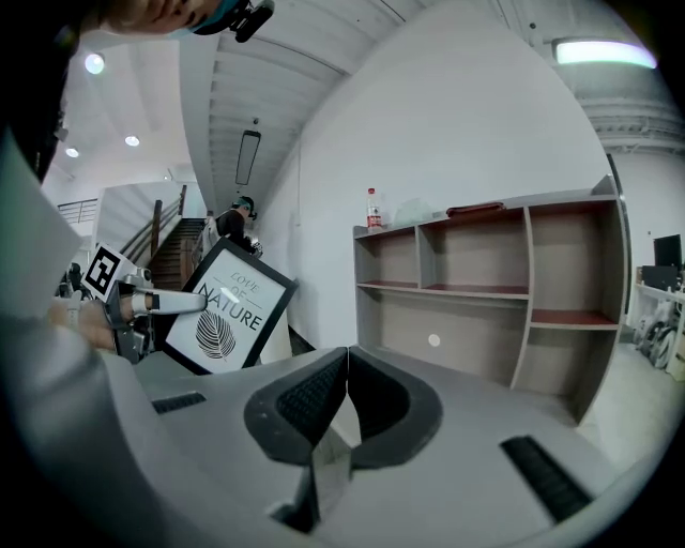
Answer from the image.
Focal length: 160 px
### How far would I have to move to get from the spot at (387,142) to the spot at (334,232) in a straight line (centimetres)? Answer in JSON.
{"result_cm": 63.8}

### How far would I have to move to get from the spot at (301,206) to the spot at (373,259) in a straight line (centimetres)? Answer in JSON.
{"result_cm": 112.4}

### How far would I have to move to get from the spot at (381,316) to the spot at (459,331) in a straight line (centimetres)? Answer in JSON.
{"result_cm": 37.5}

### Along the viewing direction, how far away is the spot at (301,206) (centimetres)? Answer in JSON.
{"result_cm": 154.2}

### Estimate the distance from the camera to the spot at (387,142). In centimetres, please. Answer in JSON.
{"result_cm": 68.0}

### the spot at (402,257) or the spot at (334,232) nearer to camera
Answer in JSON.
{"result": "spot at (402,257)"}

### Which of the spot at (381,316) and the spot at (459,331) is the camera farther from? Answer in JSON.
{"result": "spot at (381,316)"}

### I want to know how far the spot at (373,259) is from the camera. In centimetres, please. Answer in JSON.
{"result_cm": 79.0}

